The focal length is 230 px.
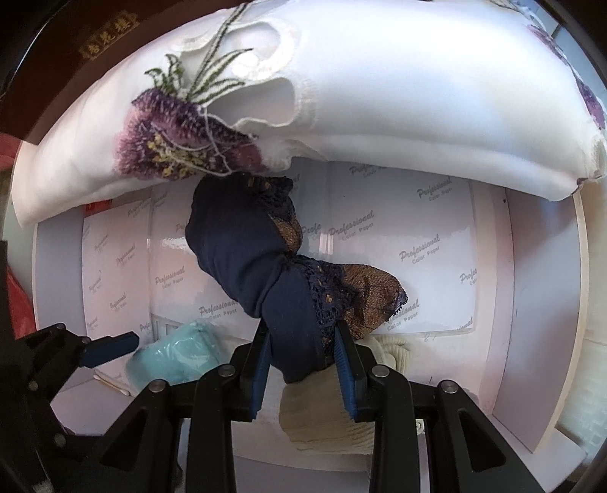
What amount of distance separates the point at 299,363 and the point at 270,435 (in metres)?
0.100

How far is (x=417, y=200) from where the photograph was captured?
0.461 ft

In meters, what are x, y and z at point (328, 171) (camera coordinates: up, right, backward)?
(0.059, 0.019, -0.152)

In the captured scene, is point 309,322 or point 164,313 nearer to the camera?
point 309,322

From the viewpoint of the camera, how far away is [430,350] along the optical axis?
135 millimetres

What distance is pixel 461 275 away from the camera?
0.133m

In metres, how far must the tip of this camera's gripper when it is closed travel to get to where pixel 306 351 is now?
0.021

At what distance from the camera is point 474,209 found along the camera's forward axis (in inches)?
5.21

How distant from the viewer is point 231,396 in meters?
0.074

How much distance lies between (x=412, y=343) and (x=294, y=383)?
81mm

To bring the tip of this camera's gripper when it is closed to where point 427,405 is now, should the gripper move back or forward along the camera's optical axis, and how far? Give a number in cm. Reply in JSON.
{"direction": "back", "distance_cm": 6.3}

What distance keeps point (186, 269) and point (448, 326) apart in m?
0.196

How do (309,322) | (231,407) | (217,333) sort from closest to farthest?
(231,407), (309,322), (217,333)

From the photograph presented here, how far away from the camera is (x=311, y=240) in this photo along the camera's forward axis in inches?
5.90

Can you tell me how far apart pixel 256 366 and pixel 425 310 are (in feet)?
0.369

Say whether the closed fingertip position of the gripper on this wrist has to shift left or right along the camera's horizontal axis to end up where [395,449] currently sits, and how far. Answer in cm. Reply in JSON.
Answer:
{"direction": "right", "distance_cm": 2.5}

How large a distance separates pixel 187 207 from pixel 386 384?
176 mm

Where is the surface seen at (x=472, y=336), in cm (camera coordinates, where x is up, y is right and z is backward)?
(-5.6, 12.4, -13.1)

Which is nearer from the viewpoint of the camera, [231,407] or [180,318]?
[231,407]

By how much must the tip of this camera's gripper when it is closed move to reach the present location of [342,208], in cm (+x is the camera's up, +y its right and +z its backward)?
(6.9, 2.6, -2.0)

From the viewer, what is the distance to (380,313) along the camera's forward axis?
12.6 centimetres

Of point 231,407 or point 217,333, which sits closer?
point 231,407

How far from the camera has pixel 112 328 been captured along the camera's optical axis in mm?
183

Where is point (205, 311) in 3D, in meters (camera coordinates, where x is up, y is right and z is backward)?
(-0.039, -0.071, -0.162)

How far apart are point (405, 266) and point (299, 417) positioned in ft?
0.364

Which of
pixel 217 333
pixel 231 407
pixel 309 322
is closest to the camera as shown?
pixel 231 407

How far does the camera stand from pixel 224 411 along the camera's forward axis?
63mm
